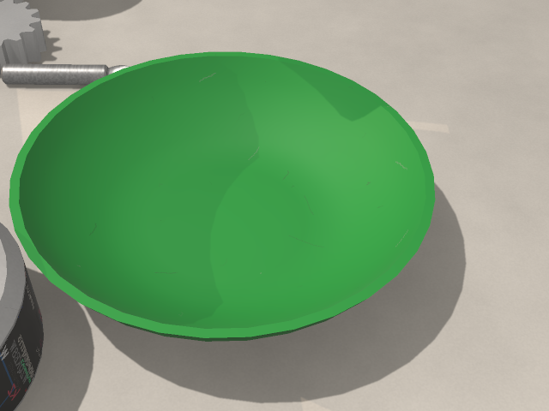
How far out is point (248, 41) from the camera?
34.8 centimetres

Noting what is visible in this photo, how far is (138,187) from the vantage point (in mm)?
265

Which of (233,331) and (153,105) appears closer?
(233,331)

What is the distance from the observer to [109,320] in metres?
0.226

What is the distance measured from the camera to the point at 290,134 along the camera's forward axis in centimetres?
28.1

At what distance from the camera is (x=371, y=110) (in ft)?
0.872

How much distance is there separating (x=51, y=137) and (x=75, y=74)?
71 millimetres

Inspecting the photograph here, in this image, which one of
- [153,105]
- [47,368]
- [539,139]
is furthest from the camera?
[539,139]

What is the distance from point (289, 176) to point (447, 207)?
6.1cm

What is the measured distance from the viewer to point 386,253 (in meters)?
0.225

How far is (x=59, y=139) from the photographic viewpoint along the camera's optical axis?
25.2 centimetres

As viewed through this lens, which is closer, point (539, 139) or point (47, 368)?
point (47, 368)

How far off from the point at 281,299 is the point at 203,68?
4.19 inches

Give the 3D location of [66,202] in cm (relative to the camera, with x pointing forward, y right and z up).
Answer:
(24.3, -7.1, 0.1)

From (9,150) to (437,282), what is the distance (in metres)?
0.174

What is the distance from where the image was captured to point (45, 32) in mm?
347

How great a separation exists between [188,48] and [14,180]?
0.457 ft

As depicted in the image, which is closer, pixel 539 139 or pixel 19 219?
pixel 19 219

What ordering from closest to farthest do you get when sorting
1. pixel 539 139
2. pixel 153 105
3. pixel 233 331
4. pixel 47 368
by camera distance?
pixel 233 331 → pixel 47 368 → pixel 153 105 → pixel 539 139

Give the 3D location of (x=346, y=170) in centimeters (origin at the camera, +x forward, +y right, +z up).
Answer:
(26.6, 2.7, 1.3)

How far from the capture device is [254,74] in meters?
0.285

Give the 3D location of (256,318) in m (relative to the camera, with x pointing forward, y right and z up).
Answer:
(0.216, -0.005, -0.034)

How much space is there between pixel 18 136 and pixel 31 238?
0.094m
